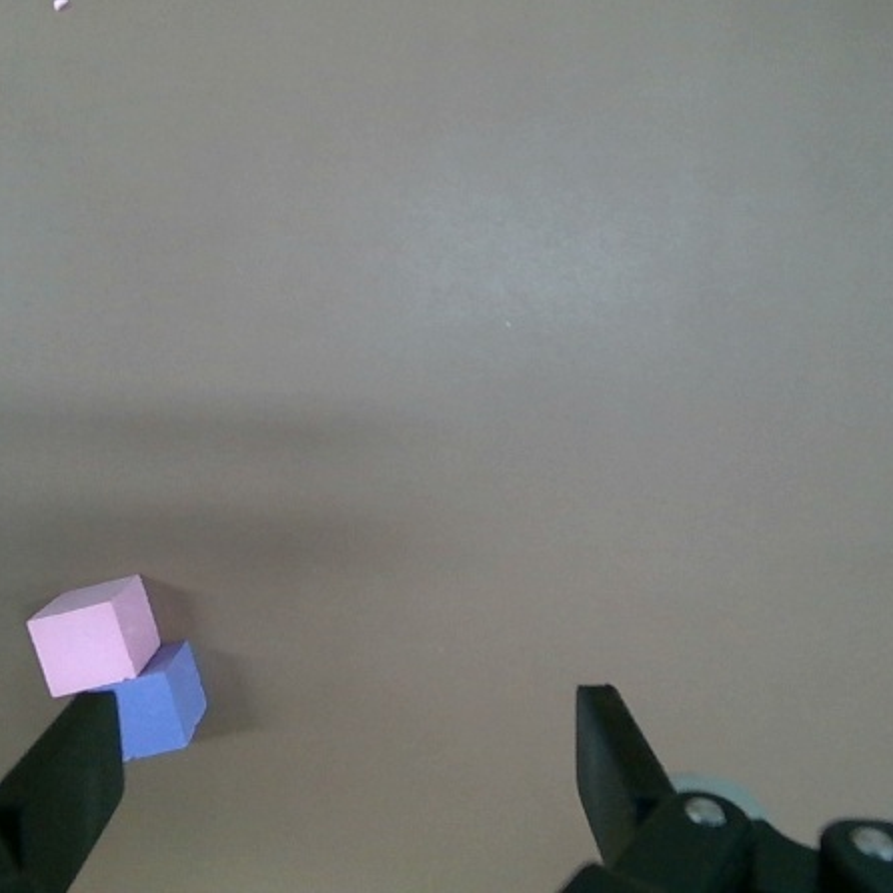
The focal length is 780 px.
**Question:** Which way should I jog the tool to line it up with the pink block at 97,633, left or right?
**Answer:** left

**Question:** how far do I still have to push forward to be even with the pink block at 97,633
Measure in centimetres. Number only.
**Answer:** 36.3

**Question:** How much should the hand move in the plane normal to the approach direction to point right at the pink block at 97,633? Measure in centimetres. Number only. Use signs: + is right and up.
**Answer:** -19.8, -13.5

